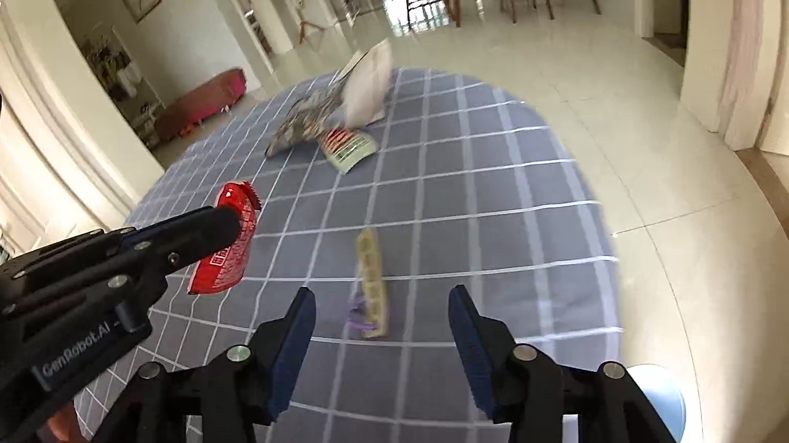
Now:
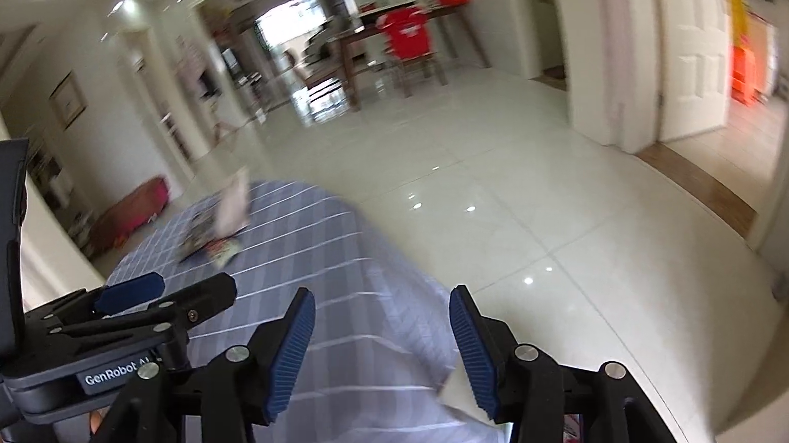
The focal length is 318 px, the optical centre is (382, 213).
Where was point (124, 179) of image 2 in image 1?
[198, 70]
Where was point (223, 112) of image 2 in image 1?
[311, 10]
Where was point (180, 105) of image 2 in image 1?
[265, 1]
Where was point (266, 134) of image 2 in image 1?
[353, 38]
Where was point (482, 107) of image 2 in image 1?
[591, 52]
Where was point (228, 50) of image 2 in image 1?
out of view
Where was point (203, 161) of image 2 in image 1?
[285, 56]
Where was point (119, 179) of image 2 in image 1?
[193, 70]
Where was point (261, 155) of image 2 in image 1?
[350, 56]
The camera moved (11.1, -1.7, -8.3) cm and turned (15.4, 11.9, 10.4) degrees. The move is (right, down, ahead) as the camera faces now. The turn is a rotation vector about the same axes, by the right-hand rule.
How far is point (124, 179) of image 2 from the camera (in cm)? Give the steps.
Same point in image 1: (198, 70)
Lens distortion: too large to triangulate
Depth by eye: about 248.3 cm
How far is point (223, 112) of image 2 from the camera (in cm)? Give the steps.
Same point in image 1: (311, 10)
Lens distortion: too large to triangulate
Depth by eye: about 388.6 cm
